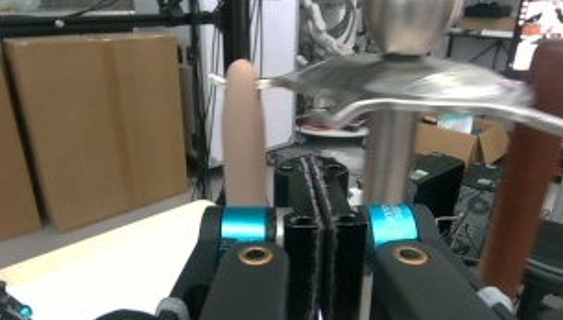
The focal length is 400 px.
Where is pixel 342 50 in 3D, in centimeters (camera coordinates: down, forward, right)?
(-80.5, 302.5, 44.7)

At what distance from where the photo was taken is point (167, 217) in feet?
2.688

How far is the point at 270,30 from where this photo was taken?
2.515m

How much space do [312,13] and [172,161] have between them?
4.820 feet

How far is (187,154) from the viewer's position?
8.278 feet

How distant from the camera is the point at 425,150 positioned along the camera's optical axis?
2730 mm

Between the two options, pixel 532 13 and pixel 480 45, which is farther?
pixel 480 45

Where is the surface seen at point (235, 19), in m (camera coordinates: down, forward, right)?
(-0.490, 1.417, -0.163)

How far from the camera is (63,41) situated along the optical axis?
1.755 metres

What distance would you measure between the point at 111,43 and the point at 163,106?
16.07 inches

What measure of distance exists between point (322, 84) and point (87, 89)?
1985mm

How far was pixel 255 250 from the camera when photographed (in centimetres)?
7.0

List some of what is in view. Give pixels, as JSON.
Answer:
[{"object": "brown handle", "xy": [536, 156]}, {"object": "beige handle", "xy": [244, 128]}]

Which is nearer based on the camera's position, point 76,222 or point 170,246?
point 170,246

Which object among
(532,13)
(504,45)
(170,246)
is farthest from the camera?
(504,45)

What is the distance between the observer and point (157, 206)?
2.241m

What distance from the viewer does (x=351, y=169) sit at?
2.727m

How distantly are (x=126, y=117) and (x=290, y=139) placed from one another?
1.320 metres
